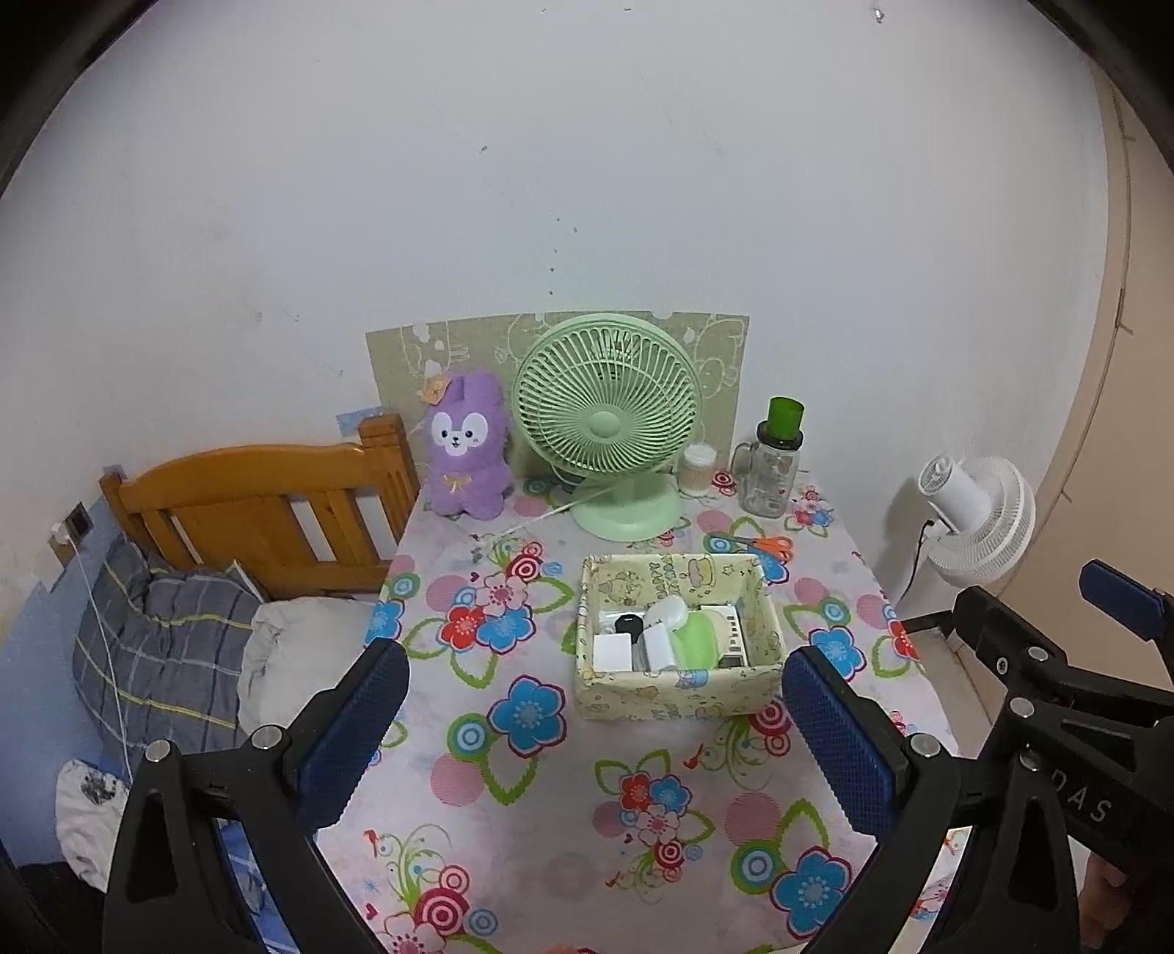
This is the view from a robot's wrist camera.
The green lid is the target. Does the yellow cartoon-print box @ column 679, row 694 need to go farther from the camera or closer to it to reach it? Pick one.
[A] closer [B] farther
B
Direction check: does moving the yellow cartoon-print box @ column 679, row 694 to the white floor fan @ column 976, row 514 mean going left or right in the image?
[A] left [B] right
B
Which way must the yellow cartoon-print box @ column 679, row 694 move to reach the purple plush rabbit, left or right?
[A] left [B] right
A
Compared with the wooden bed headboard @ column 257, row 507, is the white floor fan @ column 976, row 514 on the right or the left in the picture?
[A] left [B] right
B
